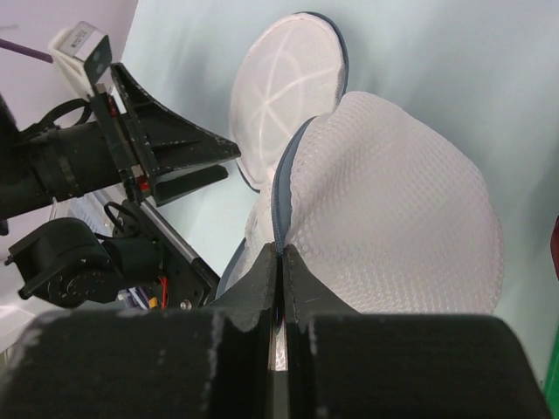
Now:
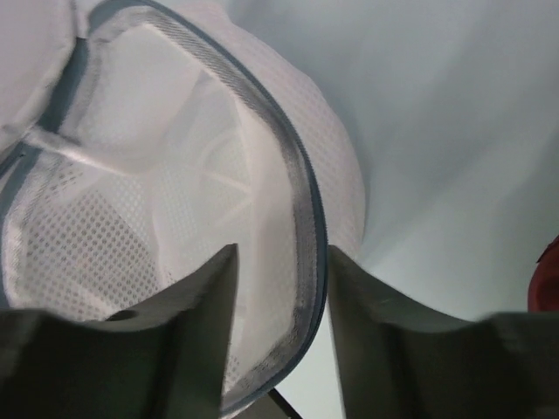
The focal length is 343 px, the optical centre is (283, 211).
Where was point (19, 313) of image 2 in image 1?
on the gripper
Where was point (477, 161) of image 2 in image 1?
[501, 175]
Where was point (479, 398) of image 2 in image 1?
on the gripper
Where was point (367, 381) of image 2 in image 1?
on the gripper
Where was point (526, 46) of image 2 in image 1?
[522, 99]
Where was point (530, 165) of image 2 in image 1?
[541, 173]
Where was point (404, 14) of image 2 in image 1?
[438, 85]
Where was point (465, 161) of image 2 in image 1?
[493, 176]
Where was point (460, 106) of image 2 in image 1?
[484, 139]
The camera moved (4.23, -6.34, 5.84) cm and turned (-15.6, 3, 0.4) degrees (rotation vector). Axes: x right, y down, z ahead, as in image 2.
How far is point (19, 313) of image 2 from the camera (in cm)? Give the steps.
In image 1: it moves with the camera, so can't triangulate
Depth ≈ 3.5 cm
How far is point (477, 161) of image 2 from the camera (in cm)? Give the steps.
In image 1: (501, 175)
Lens distortion: small
Corrected for the turn = (501, 175) rotated by (15.6, -3, -0.4) degrees = (490, 77)
Disparity in y = 77 - 161 = -84 px
Pixels from centre = 77 - 211 = -134 px
Depth = (focal length × move down - pixels from centre × move ahead) / disparity = (343 × (-6.34) - (-134) × 5.84) / (-84) = (-2174.62 - (-782.56)) / (-84) = -1392.06 / (-84) = 16.6 cm
